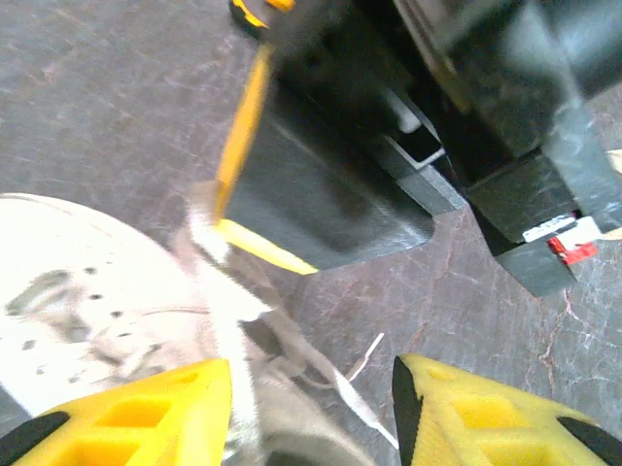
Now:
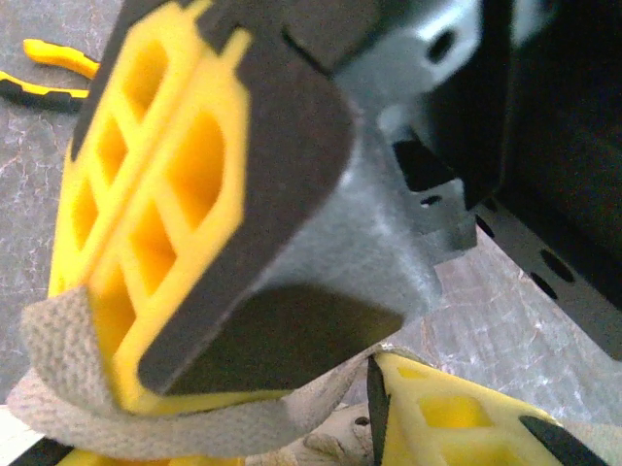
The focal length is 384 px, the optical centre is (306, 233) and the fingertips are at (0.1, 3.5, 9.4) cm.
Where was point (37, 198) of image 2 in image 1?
[214, 93]
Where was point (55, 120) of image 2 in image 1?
[254, 46]
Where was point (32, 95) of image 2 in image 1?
[249, 23]
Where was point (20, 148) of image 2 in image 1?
[223, 56]
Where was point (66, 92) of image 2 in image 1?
[268, 29]
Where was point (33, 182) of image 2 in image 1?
[217, 82]
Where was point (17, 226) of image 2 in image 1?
[193, 105]
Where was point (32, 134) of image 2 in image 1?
[235, 50]
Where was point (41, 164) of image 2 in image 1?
[228, 72]
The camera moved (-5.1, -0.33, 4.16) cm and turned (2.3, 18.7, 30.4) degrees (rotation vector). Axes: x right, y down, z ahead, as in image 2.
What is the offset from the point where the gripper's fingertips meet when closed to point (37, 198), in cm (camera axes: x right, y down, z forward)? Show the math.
In image 1: (214, 93)
Lens distortion: small
Corrected for the turn = (214, 93) rotated by (-2.3, -18.7, -30.4) degrees = (4, 199)
Disparity in x = 4 - 37 = -33 px
Pixels from centre = 4 - 306 = -302 px
Depth = (focal length × move right - pixels from centre × move ahead) / disparity = (384 × (-5.1) - (-302) × 4.16) / (-33) = (-1958.4 - (-1256.32)) / (-33) = -702.08 / (-33) = 21.3 cm
Right of the camera ≈ -15.2 cm
Down from the camera ≈ -2.0 cm
From the fingertips = (right, down, depth) - fingertips = (-15.2, -2.0, 21.3) - (0.1, 3.5, 9.4) = (-15.3, -5.5, 11.9) cm
Between the fingers? no
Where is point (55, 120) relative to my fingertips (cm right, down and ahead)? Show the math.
In image 1: (254, 46)
Lens distortion: small
Corrected for the turn = (254, 46) rotated by (-2.3, -18.7, -30.4) degrees = (23, 132)
Disparity in x = 23 - 55 = -32 px
Pixels from centre = 23 - 306 = -283 px
Depth = (focal length × move right - pixels from centre × move ahead) / disparity = (384 × (-5.1) - (-283) × 4.16) / (-32) = (-1958.4 - (-1177.28)) / (-32) = -781.12 / (-32) = 24.4 cm
Right of the camera ≈ -16.1 cm
Down from the camera ≈ -7.3 cm
From the fingertips = (right, down, depth) - fingertips = (-16.1, -7.3, 24.4) - (0.1, 3.5, 9.4) = (-16.2, -10.8, 15.0) cm
Between the fingers? no
